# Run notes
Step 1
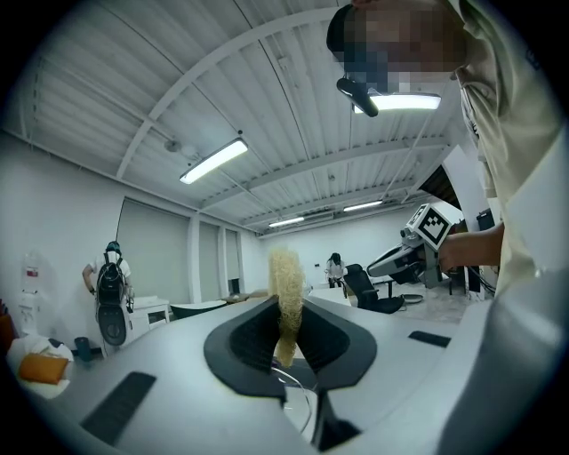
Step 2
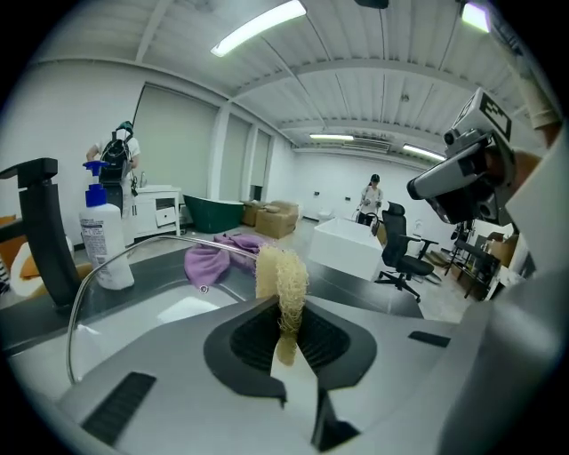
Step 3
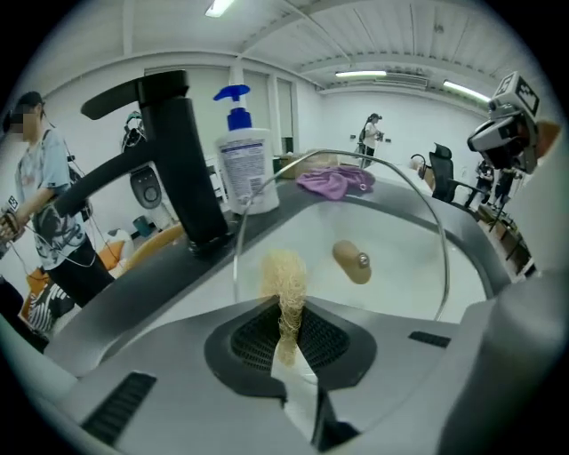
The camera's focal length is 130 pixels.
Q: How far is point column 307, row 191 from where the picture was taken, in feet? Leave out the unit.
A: 0.9
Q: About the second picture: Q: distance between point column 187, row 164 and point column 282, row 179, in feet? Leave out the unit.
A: 10.1
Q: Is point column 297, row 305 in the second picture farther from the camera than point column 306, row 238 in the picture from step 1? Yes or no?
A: No.
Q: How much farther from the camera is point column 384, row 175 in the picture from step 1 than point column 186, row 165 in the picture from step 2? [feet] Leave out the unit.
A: 2.1
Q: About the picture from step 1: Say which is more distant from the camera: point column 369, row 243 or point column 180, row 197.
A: point column 369, row 243
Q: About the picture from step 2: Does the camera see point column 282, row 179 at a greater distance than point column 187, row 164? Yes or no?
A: Yes.
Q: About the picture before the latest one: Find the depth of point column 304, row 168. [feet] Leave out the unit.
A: 15.4
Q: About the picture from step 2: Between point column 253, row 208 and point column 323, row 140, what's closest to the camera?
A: point column 253, row 208
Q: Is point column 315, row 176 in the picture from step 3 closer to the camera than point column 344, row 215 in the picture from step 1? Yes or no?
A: Yes.
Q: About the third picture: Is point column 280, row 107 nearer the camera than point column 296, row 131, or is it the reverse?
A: point column 280, row 107
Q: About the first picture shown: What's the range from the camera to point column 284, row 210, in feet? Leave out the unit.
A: 13.2
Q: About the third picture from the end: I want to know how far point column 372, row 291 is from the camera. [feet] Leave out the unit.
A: 4.7
